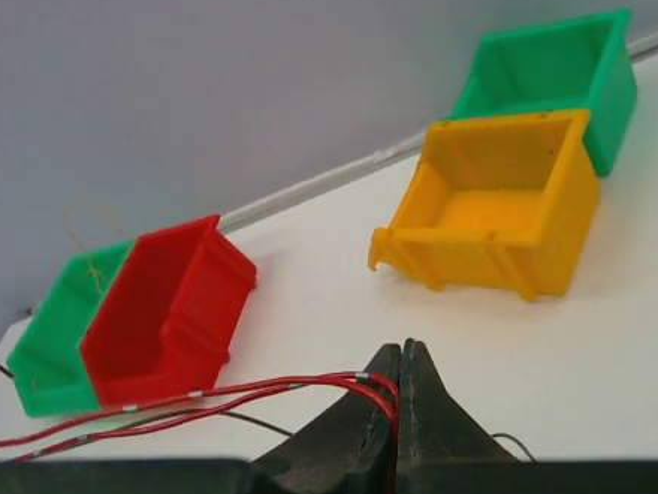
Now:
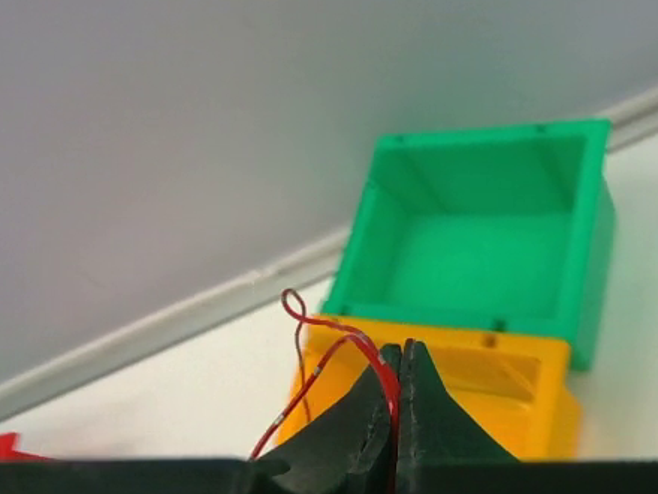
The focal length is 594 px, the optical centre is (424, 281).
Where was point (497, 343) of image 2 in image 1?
[546, 116]
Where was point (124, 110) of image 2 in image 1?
[324, 6]
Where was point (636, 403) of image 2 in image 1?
[636, 187]
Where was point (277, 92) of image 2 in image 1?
[419, 2]
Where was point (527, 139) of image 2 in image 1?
[577, 25]
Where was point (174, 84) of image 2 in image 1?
out of view
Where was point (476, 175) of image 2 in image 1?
[543, 61]
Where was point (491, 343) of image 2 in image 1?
[543, 117]
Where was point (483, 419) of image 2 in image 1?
[535, 204]
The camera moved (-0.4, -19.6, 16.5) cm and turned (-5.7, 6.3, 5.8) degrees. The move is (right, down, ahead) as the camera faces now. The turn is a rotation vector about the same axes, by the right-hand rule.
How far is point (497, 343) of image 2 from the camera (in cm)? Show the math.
Match in image 1: (546, 116)
Lens distortion: small
Corrected for the turn = (546, 116) rotated by (5.7, -6.3, -5.8) degrees = (462, 45)
Parallax in y = 45 - 343 = -298 px
Pixels from centre = 45 - 281 = -236 px
Depth = (focal length * move down - pixels from centre * move ahead) / parallax = (594 * (-19.6) - (-236) * 16.5) / (-298) = (-11642.4 - (-3894)) / (-298) = -7748.4 / (-298) = 26.0 cm
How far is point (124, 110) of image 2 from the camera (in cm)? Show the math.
Match in image 1: (324, 6)
Lens distortion: small
Corrected for the turn = (324, 6) rotated by (5.7, -6.3, -5.8) degrees = (215, -63)
Parallax in y = -63 - 110 = -173 px
Pixels from centre = -63 - 281 = -344 px
Depth = (focal length * move down - pixels from centre * move ahead) / parallax = (594 * (-19.6) - (-344) * 16.5) / (-173) = (-11642.4 - (-5676)) / (-173) = -5966.4 / (-173) = 34.5 cm
